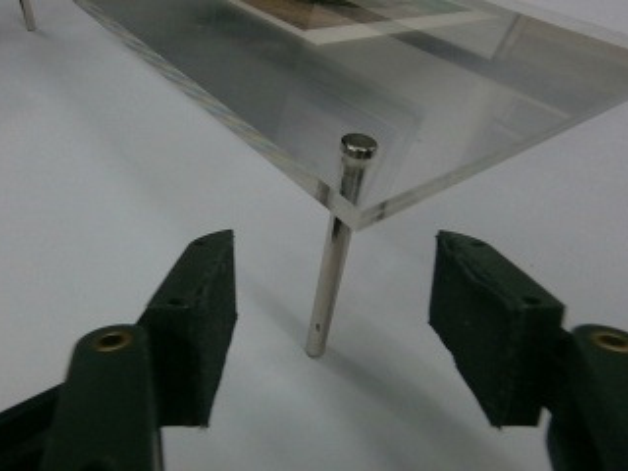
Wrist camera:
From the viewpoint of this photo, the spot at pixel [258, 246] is 158 millimetres away.
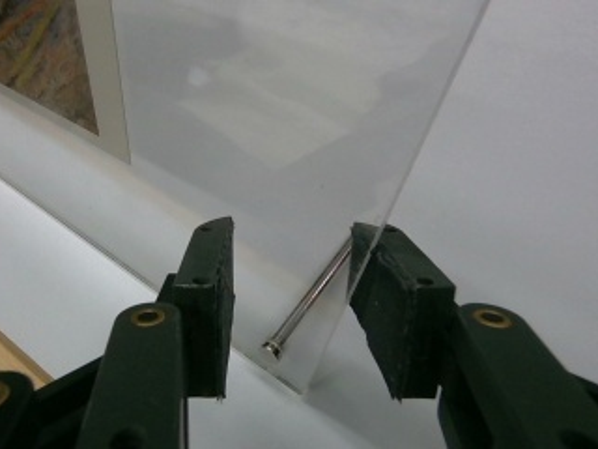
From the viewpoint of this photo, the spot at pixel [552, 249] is 171 millimetres away.
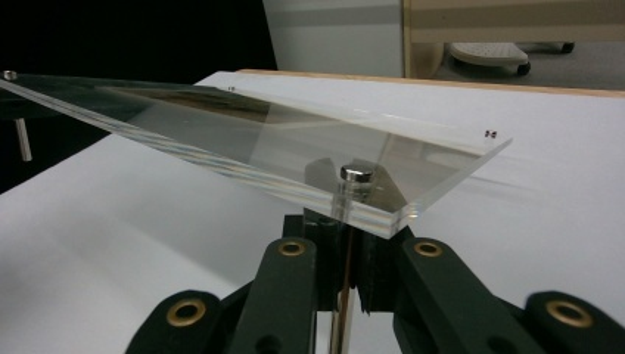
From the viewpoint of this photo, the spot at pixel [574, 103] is 339 millimetres away.
